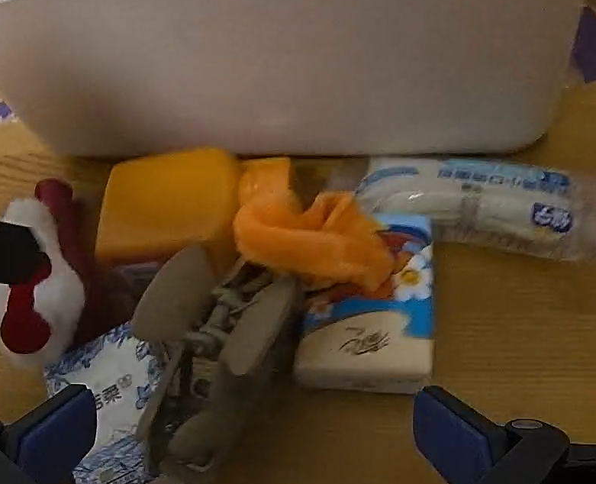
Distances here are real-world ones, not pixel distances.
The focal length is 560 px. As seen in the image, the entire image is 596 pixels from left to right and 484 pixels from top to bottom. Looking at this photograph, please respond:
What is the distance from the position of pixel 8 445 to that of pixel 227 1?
0.151 metres

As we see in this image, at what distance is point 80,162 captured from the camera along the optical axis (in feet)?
0.955

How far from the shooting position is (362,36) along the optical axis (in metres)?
0.186

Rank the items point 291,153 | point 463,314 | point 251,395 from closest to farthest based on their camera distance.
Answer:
1. point 251,395
2. point 463,314
3. point 291,153

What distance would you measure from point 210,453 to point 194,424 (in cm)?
1.0

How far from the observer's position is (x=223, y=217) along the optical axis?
20.6 cm

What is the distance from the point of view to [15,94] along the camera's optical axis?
23.7 cm

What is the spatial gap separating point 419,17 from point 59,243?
15.6 cm

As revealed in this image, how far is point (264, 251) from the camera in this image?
16.5cm

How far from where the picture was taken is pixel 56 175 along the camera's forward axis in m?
0.290

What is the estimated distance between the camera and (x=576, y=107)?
25.5 cm

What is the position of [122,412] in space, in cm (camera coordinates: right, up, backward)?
(-6.0, -5.9, -18.5)

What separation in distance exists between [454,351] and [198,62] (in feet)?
0.463

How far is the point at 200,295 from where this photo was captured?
0.558 feet

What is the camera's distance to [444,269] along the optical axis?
217mm

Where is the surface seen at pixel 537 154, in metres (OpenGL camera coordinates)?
(0.109, 0.040, -0.242)

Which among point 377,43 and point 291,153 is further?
point 291,153

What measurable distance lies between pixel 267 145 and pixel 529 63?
0.379 ft

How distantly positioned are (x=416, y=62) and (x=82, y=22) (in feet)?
0.403

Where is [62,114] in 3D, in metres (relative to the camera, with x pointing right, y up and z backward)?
(-0.109, 0.060, -0.245)

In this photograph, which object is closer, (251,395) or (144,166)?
(251,395)

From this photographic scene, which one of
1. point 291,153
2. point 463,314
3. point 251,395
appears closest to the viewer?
point 251,395
